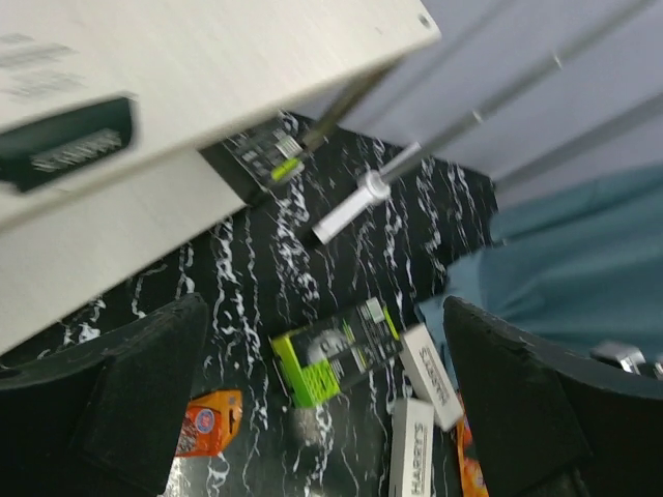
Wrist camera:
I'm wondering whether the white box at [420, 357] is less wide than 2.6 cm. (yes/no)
No.
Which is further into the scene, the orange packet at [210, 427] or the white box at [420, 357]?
The white box.
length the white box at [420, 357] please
Approximately 17.3 cm.
